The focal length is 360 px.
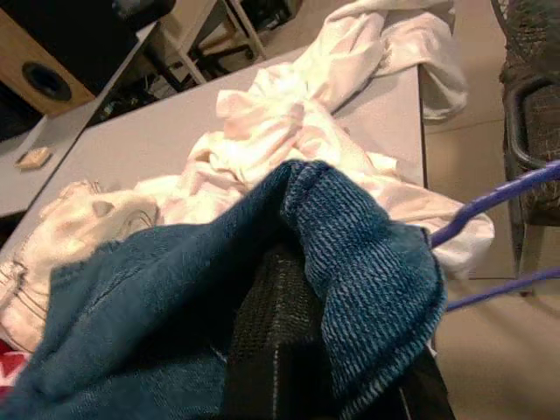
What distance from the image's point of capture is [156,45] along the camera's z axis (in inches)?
40.16

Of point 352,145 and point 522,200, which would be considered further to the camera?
point 522,200

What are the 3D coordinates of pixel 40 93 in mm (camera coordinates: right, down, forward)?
(-578, -288, 847)

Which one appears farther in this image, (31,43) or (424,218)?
(31,43)

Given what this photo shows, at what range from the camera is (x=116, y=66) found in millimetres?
868

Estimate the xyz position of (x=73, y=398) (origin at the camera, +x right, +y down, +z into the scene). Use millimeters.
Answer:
(-61, 56, 104)

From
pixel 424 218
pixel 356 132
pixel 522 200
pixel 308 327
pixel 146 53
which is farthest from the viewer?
pixel 146 53

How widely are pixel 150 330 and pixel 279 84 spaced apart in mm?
375

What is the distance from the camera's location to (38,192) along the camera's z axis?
67.4 centimetres

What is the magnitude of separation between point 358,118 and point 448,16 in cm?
21.3

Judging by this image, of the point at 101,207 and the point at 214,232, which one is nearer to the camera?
the point at 214,232

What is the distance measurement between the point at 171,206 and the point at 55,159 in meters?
0.548

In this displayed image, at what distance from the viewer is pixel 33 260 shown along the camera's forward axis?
29.8 cm

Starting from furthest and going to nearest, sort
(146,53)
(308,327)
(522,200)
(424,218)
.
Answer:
1. (146,53)
2. (522,200)
3. (424,218)
4. (308,327)

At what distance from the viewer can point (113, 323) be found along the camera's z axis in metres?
0.094

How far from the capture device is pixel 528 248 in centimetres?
63.7

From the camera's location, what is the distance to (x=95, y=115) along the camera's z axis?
0.780 meters

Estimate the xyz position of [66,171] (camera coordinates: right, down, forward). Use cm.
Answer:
(-40.7, -7.6, 66.9)

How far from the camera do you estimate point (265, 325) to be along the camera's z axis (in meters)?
0.060

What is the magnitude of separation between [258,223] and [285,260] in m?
0.011

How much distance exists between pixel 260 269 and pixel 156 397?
0.057m

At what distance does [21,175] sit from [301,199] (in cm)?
90.6

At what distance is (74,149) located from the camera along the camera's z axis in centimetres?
71.6
